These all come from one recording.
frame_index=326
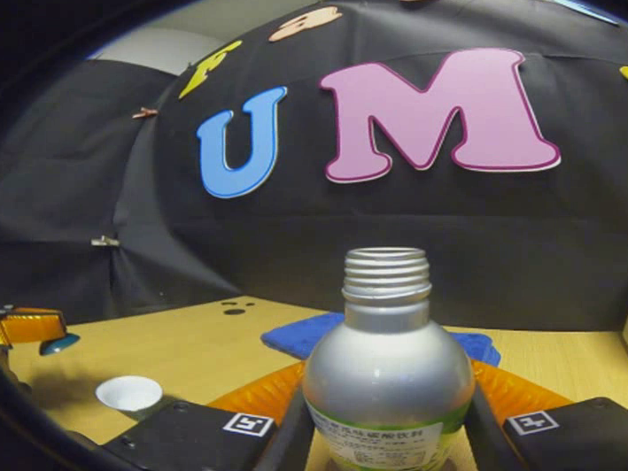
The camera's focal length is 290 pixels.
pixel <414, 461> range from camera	0.071 m.
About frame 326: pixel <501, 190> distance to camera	0.334 m.
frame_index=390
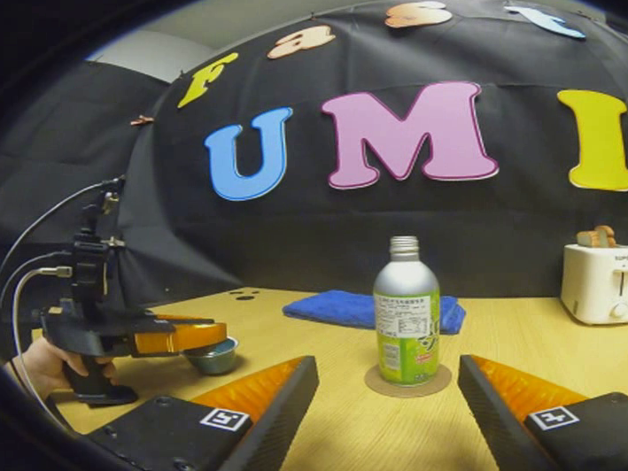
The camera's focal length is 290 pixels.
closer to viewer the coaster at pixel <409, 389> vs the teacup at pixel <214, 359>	The coaster.
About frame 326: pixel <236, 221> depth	0.652 m.
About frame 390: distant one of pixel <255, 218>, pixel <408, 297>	Pixel <255, 218>.
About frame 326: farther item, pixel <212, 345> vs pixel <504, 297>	Pixel <212, 345>.
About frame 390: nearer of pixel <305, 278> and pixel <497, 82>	Pixel <497, 82>.
